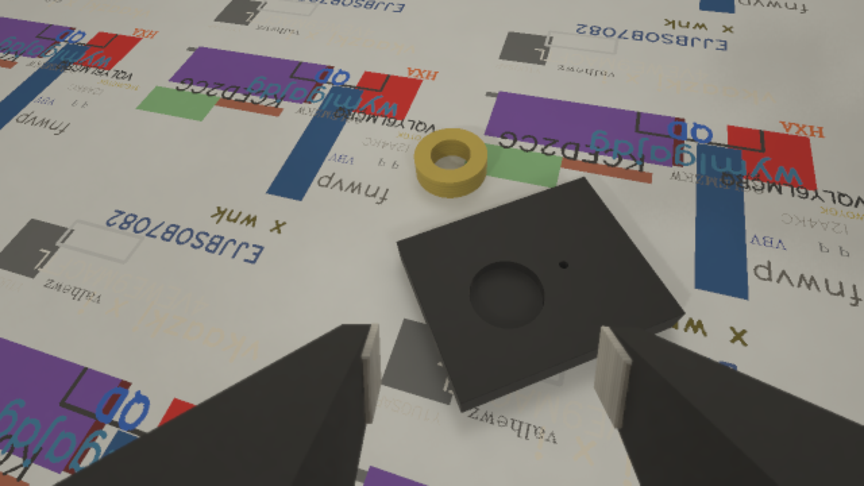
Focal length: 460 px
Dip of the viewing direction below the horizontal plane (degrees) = 57
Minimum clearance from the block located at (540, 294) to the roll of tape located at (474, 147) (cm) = 3.4
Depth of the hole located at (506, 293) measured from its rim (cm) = 0.9
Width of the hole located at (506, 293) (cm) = 4.8
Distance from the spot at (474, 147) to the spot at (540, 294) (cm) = 13.3
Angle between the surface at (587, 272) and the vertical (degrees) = 90
